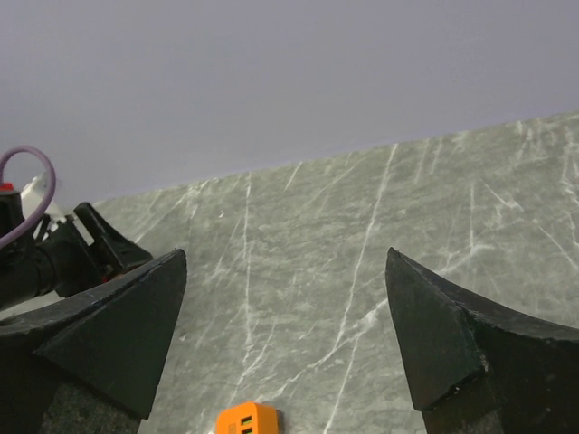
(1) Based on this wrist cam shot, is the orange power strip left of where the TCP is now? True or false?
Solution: true
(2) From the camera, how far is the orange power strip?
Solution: approx. 12.5 inches
